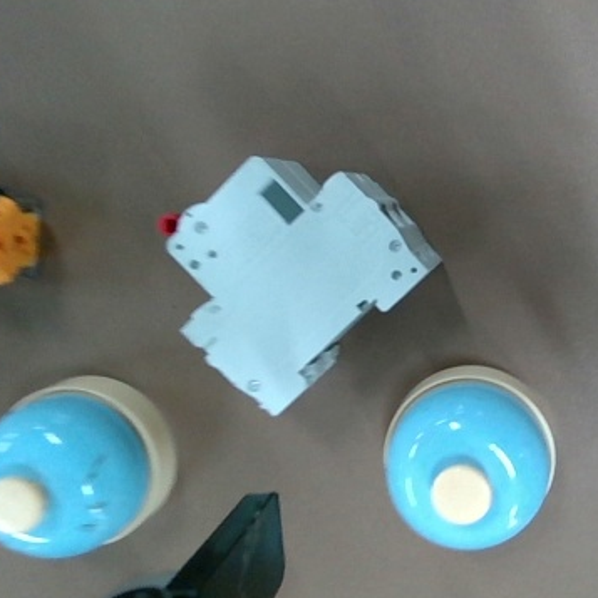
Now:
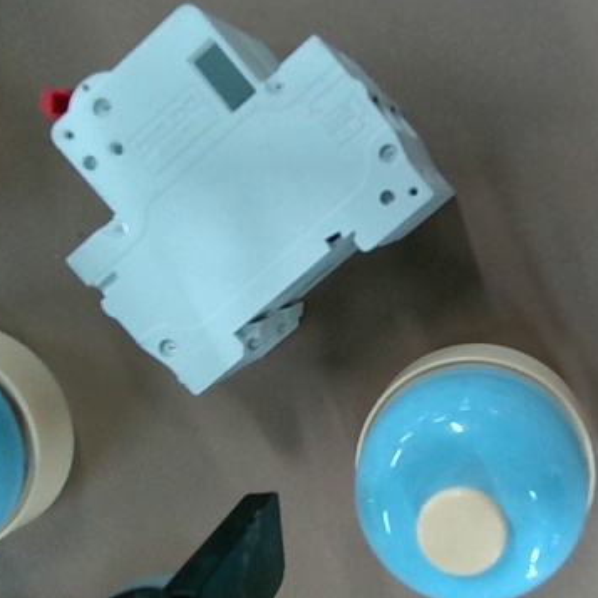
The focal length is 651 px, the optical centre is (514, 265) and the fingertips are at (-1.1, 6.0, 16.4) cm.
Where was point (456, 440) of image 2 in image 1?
[454, 435]
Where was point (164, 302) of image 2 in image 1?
[250, 355]
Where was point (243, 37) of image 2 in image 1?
[292, 172]
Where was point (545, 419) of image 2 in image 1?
[515, 416]
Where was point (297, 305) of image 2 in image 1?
[335, 348]
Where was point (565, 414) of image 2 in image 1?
[529, 412]
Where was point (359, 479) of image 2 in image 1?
[388, 467]
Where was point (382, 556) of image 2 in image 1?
[408, 519]
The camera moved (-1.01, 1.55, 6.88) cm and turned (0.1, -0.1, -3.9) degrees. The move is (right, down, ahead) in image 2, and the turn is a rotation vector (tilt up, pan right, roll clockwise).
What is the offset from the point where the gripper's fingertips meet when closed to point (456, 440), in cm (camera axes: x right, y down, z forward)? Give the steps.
Same point in image 1: (454, 435)
Lens distortion: small
Without the rotation = (454, 435) rotated by (-0.1, 0.1, 3.9) degrees = (444, 432)
Parallax in x = 444 - 456 = -12 px
Pixels from centre = 444 - 514 = -70 px
Depth = (focal length * move right - pixels from centre * move ahead) / parallax = (651 * (-1.01) - (-70) * 6.88) / (-12) = (-657.51 - (-481.6)) / (-12) = -175.91 / (-12) = 14.7 cm
Right of the camera = (x - centre x) * depth / focal length = (456 - 514) * 14.7 / 651 = -1.3 cm
Down from the camera = (y - centre y) * depth / focal length = (440 - 265) * 14.7 / 651 = 4.0 cm
Offset = (right, down, depth) - fingertips = (-1.3, 4.0, 14.7) - (-1.1, 6.0, 16.4) = (-0.2, -2.0, -1.7) cm
Between the fingers? no
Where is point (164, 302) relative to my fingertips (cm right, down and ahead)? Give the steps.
Same point in image 1: (250, 355)
Lens distortion: small
Without the rotation = (250, 355) rotated by (-0.1, 0.1, 3.9) degrees = (246, 338)
Parallax in x = 246 - 164 = 82 px
Pixels from centre = 246 - 514 = -268 px
Depth = (focal length * move right - pixels from centre * move ahead) / parallax = (651 * (-1.01) - (-268) * 6.88) / 82 = (-657.51 - (-1843.84)) / 82 = 1186.33 / 82 = 14.5 cm
Right of the camera = (x - centre x) * depth / focal length = (164 - 514) * 14.5 / 651 = -7.8 cm
Down from the camera = (y - centre y) * depth / focal length = (302 - 265) * 14.5 / 651 = 0.8 cm
Offset = (right, down, depth) - fingertips = (-7.8, 0.8, 14.5) - (-1.1, 6.0, 16.4) = (-6.7, -5.2, -1.9) cm
Between the fingers? no
